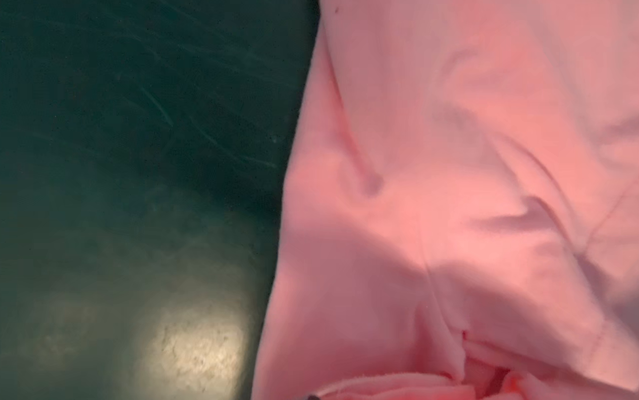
sensor-to-point at (339, 17) distance:
11.4 cm
depth of the point at (81, 247):
12.1 cm
the point at (292, 229) depth (from camera):
13.0 cm
the point at (212, 387) depth (from camera):
14.8 cm
the point at (428, 249) depth value:
14.1 cm
camera range to the point at (634, 155):
16.1 cm
the point at (428, 249) to the point at (212, 387) straight line:
11.1 cm
camera range to the point at (437, 282):
14.4 cm
